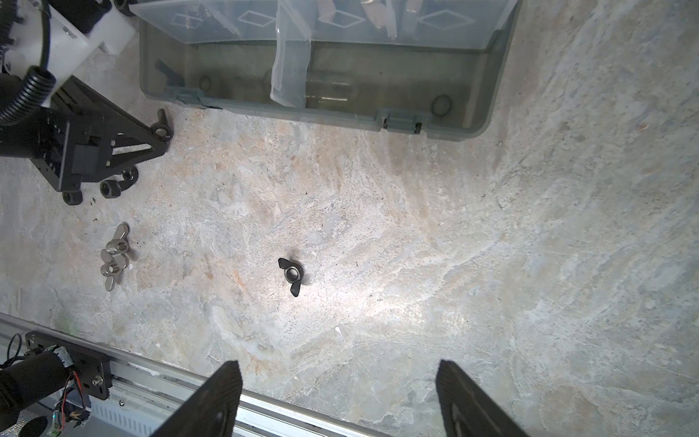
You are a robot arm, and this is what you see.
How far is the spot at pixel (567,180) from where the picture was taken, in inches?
7.2 inches from the camera.

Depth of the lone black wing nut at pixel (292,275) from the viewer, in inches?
10.4 inches or so.

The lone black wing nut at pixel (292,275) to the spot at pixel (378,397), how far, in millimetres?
I get 150 millimetres.

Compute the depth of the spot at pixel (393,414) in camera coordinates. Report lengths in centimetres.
Around 25.5 centimetres.

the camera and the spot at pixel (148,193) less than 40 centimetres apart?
Yes

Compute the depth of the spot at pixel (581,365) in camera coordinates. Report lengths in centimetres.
Roughly 19.8 centimetres from the viewpoint.

